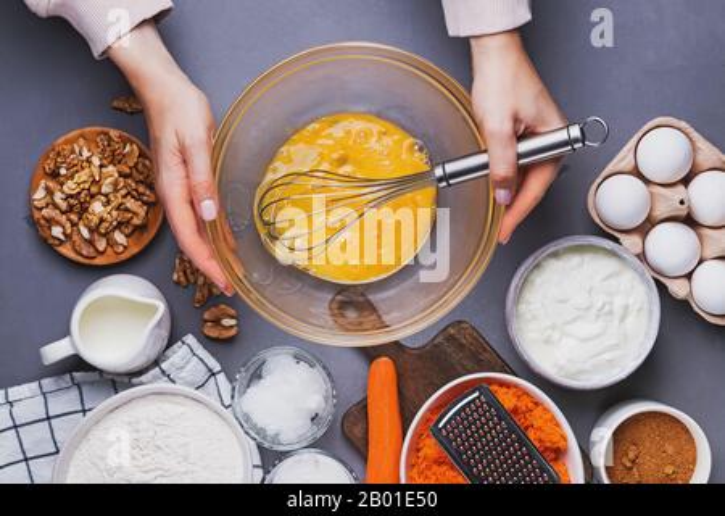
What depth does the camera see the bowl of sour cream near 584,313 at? approx. 127 centimeters
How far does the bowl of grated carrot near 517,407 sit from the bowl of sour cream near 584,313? approx. 10 centimeters
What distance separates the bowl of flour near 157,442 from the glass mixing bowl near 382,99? approx. 34 centimeters
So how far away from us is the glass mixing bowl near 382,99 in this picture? approx. 128 centimeters
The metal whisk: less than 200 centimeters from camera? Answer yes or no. yes
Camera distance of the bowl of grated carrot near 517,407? approx. 125 centimeters
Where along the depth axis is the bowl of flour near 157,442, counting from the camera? approx. 125 centimeters
